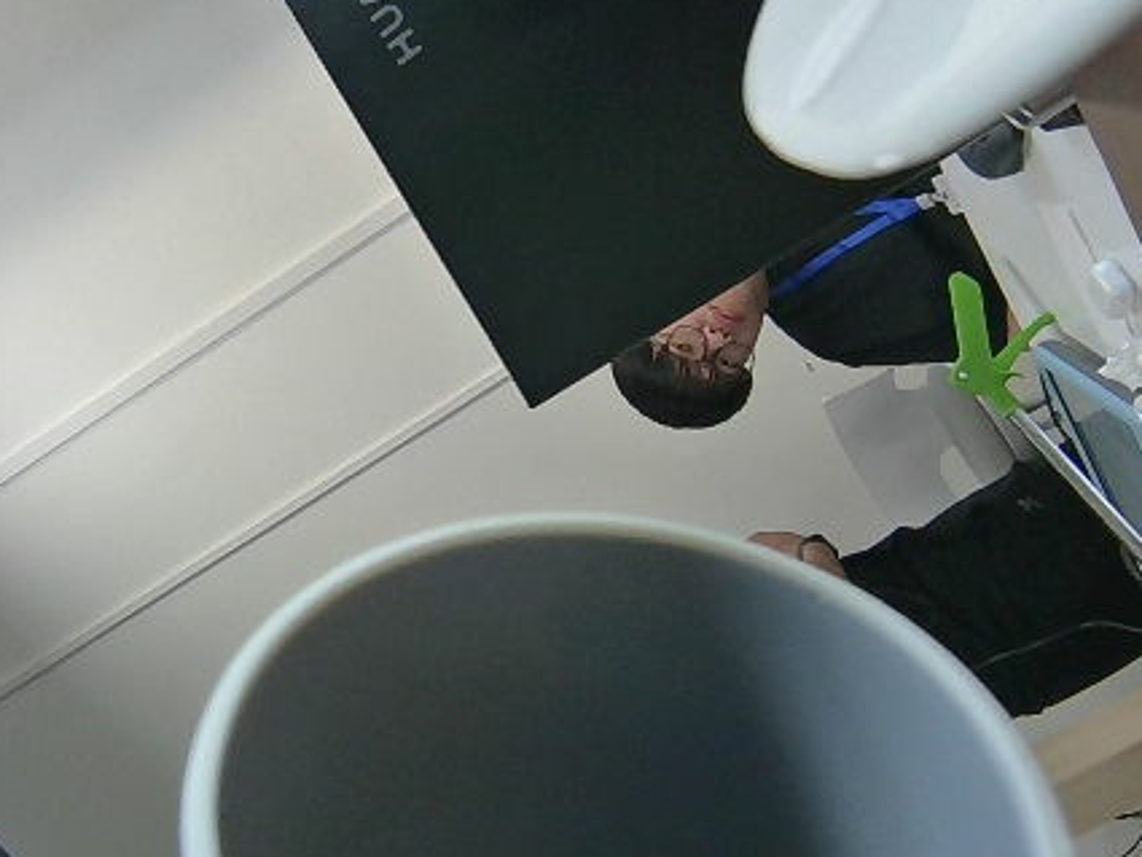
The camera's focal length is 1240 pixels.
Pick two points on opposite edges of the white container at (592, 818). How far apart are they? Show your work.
Physical size ≈ 8.0 cm
Opposite edges: (184, 818), (1057, 818)
Size in pixels = 1057 - 184 = 873 px
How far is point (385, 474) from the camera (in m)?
2.854
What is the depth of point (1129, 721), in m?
1.636
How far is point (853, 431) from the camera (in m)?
2.445
